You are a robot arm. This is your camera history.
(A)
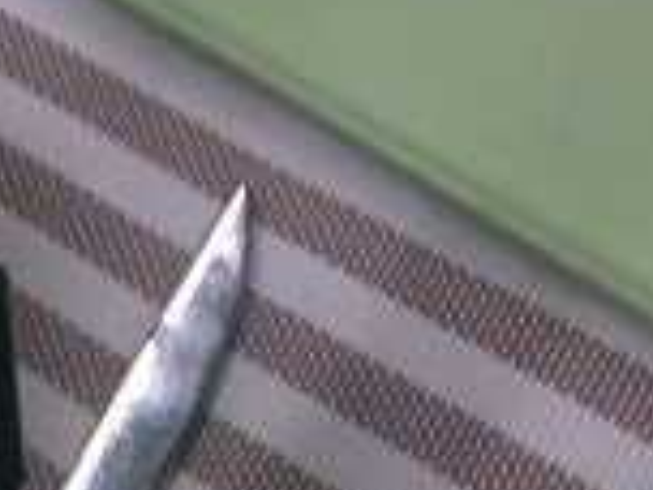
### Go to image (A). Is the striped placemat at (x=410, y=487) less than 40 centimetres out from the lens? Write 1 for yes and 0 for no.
1

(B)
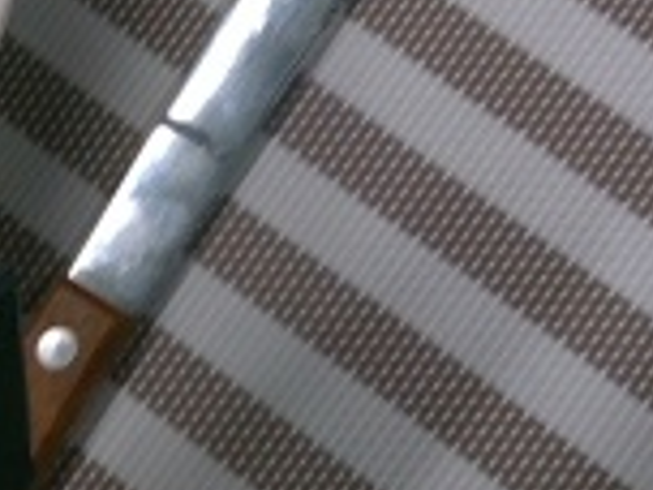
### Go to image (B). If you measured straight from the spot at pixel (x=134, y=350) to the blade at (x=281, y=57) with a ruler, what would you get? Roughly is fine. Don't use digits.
Five centimetres.

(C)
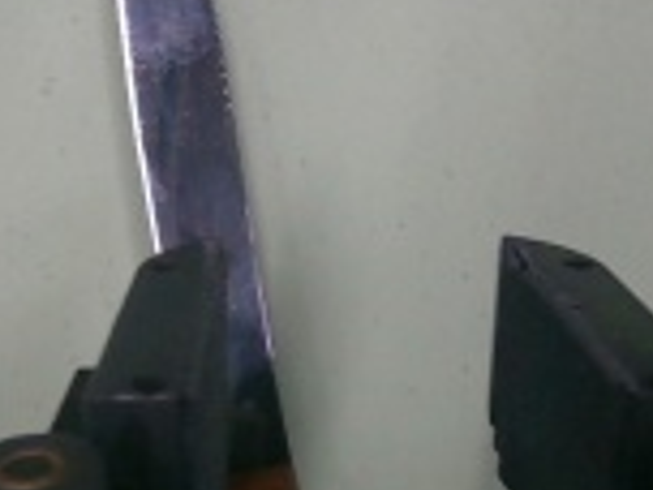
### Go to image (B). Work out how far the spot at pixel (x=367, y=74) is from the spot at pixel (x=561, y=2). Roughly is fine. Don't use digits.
Three centimetres.

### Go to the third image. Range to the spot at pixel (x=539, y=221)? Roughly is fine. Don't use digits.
Sixteen centimetres.

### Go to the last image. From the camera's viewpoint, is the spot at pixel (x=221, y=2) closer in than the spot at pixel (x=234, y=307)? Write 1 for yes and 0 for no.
0

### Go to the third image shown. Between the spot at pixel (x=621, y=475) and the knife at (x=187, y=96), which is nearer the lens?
The spot at pixel (x=621, y=475).

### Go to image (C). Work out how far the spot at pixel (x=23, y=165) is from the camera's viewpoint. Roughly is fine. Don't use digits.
Fifteen centimetres.

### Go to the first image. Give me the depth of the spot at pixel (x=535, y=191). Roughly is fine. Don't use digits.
Eighteen centimetres.

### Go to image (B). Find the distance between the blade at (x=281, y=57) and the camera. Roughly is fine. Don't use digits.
Fifteen centimetres.

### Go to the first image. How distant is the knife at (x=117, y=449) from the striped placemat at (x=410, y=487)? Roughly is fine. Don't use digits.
Five centimetres.

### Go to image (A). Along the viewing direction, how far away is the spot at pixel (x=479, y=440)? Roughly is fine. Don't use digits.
Seventeen centimetres.

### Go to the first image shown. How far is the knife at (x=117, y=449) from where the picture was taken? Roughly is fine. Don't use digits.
Seventeen centimetres.

